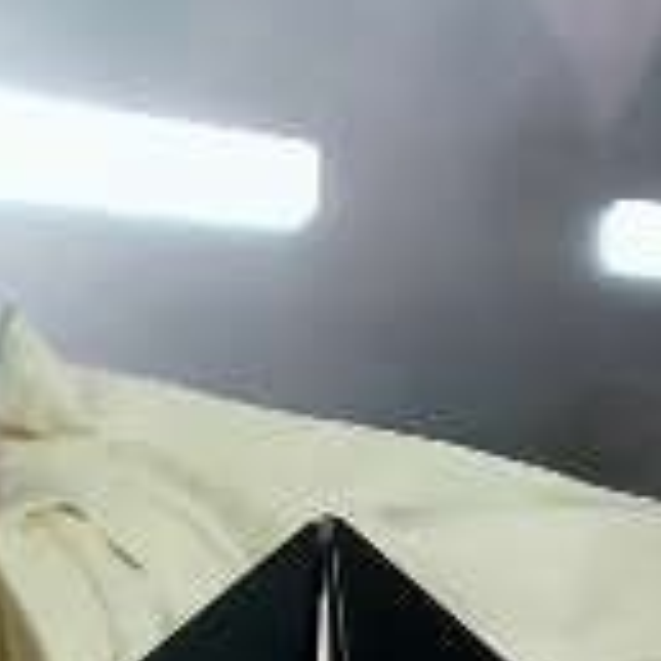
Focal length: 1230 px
From the camera's point of view, which is nearer: the point at (658,130) or the point at (12,279)? -> The point at (12,279).
Estimate the real-world distance between the point at (176,156) and the point at (658,130). -> About 23.5 centimetres.
depth from camera for the point at (176,156) -> About 40.7 centimetres.
